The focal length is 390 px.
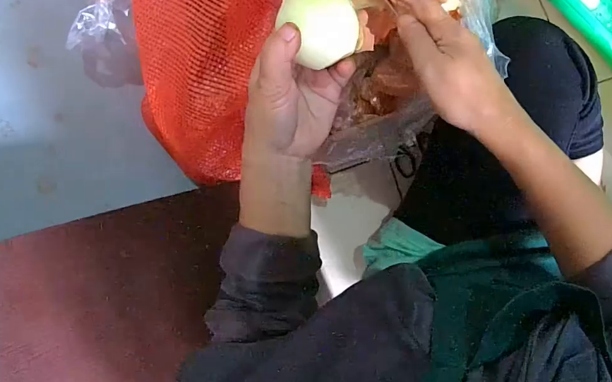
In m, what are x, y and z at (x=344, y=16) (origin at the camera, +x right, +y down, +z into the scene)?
(0.025, -0.125, 0.257)

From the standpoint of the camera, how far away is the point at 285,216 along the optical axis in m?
0.323

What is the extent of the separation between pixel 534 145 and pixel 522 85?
174mm

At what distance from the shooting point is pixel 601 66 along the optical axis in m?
0.403

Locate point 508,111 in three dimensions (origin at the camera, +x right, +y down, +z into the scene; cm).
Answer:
(14.0, -5.5, 24.0)

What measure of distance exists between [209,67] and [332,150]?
16.2 cm

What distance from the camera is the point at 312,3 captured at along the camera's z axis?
25.3 cm

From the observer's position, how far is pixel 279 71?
253 mm

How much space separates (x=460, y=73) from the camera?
23.9 cm

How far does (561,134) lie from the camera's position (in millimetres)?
340

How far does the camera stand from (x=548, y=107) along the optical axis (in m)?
0.347

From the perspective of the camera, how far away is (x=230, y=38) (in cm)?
33.9

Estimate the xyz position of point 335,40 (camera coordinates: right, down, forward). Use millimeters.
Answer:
(19, -106, 260)

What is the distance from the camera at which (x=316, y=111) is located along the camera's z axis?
0.305 metres
